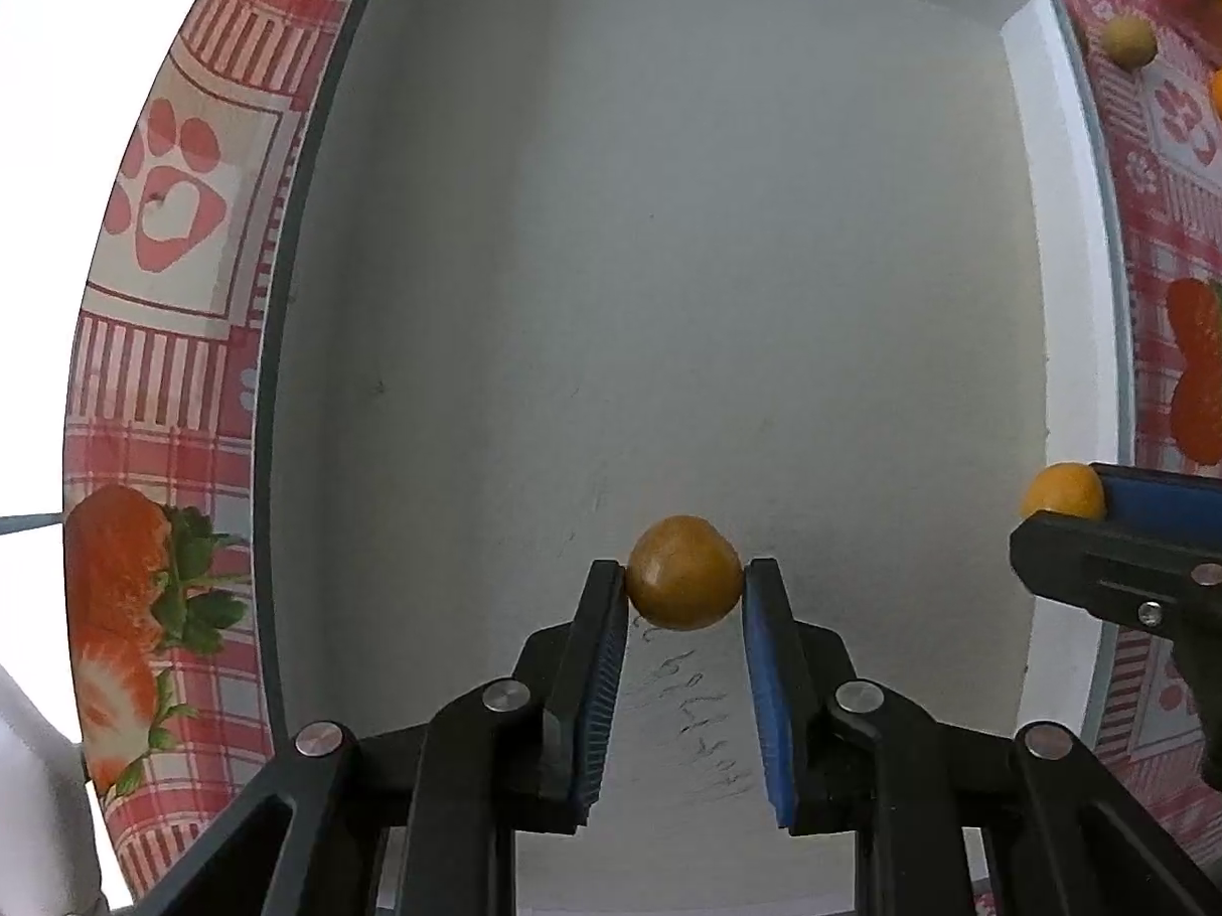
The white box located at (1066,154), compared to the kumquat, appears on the right side in the image.
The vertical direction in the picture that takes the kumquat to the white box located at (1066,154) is up.
